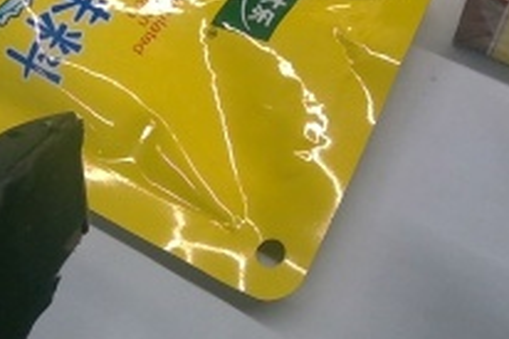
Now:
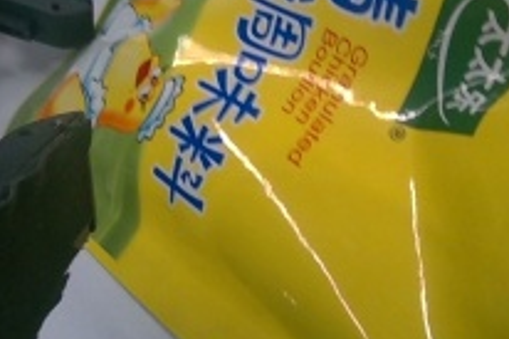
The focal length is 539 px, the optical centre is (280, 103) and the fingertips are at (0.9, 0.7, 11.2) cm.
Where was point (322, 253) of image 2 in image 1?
[156, 114]
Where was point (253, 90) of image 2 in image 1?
out of view
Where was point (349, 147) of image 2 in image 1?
[178, 42]
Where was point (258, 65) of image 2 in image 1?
out of view
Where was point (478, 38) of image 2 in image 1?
out of view
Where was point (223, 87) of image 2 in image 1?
out of view
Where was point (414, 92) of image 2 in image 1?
[225, 7]
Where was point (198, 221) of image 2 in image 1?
[55, 91]
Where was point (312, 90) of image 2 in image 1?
[151, 1]
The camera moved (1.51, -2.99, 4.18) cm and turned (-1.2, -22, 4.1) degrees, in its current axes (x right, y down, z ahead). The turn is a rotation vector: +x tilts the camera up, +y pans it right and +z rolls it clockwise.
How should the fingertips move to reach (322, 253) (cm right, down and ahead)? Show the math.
Match in image 1: (156, 114)
Lens distortion: small
Without the rotation = (156, 114) rotated by (1.2, 22, -4.1) degrees = (366, 104)
Disparity in y = 104 - 253 = -149 px
Pixels from centre = 104 - 103 = 1 px
Depth = (focal length × move down - pixels from centre × move ahead) / disparity = (539 × (-2.99) - 1 × 4.18) / (-149) = (-1611.61 - 4.18) / (-149) = -1615.79 / (-149) = 10.8 cm
Right of the camera = (x - centre x) × depth / focal length = (322 - 280) × 10.8 / 539 = 0.8 cm
Down from the camera = (y - centre y) × depth / focal length = (253 - 103) × 10.8 / 539 = 3.0 cm
Offset = (right, down, depth) - fingertips = (0.8, 3.0, 10.8) - (0.9, 0.7, 11.2) = (-0.1, 2.3, -0.4) cm
Between the fingers? no
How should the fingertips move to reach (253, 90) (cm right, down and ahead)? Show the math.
Match in image 1: out of view, so can't triangulate
Depth ≈ 12.5 cm
Right of the camera = (x - centre x) × depth / focal length = (253 - 280) × 12.5 / 539 = -0.6 cm
Down from the camera = (y - centre y) × depth / focal length = (90 - 103) × 12.5 / 539 = -0.3 cm
Offset = (right, down, depth) - fingertips = (-0.6, -0.3, 12.5) - (0.9, 0.7, 11.2) = (-1.5, -1.0, 1.3) cm
Between the fingers? no
